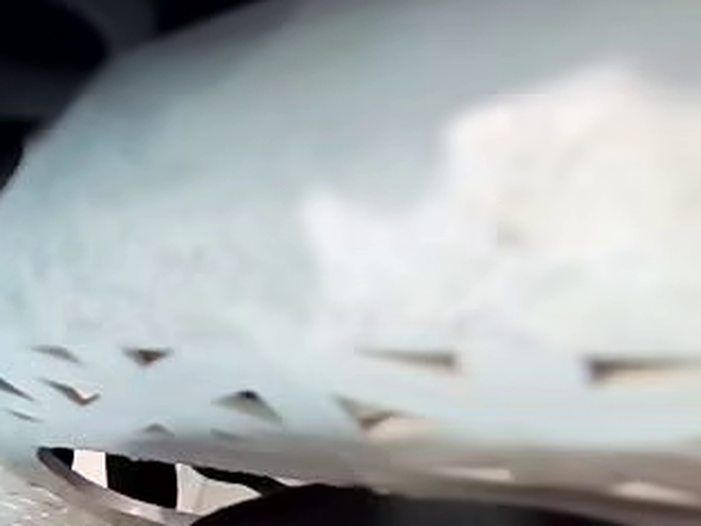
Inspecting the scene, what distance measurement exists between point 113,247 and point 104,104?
0.043 feet

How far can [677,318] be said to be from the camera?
5.4 cm

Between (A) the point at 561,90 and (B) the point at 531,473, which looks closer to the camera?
(A) the point at 561,90

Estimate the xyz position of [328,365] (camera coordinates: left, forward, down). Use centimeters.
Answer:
(0.2, 6.4, 1.0)

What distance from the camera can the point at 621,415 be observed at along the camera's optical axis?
0.060 metres

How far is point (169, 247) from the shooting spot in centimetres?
6.2

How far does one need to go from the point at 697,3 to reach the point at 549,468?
4.1cm

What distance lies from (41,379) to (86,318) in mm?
18

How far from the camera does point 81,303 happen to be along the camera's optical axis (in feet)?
0.219

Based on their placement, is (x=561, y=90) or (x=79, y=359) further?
(x=79, y=359)

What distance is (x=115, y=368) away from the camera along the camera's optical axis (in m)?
0.073

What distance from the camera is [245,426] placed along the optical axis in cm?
7.5

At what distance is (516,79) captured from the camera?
4.9 centimetres

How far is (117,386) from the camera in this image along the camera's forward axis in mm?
77

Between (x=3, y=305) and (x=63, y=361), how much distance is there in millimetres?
10

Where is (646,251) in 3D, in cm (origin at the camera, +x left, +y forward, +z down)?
(-1.9, 5.1, 0.0)

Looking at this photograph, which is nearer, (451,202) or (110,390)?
(451,202)

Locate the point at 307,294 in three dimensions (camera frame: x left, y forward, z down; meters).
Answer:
(0.004, 0.059, 0.003)

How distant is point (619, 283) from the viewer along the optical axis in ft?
0.173

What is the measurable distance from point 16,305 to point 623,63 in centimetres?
5.8
